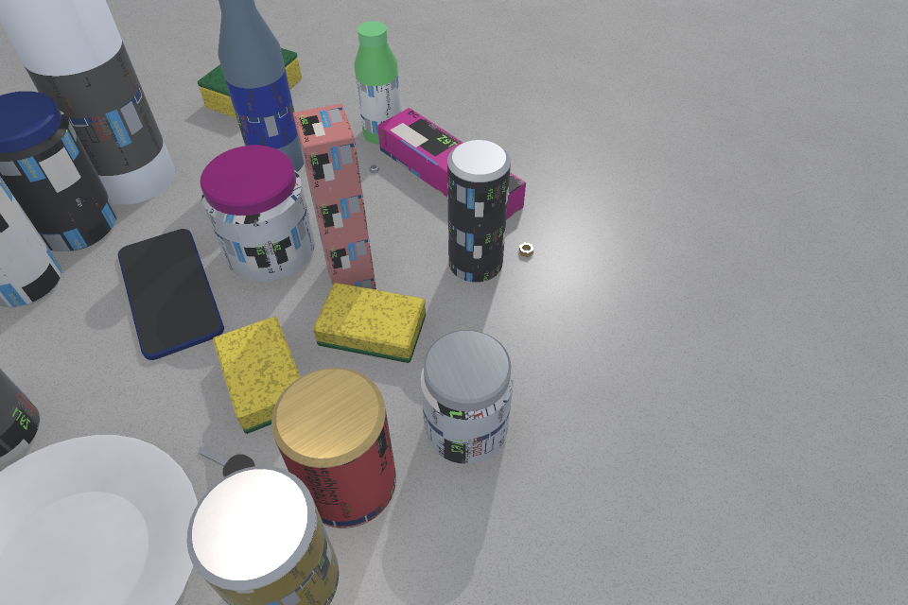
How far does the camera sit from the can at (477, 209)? 57.3 centimetres.
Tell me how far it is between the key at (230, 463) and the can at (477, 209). 28.7 centimetres.
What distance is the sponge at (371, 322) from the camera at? 59.1 centimetres.
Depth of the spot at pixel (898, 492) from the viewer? 51.8 centimetres.
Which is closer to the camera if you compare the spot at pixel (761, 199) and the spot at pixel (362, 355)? The spot at pixel (362, 355).
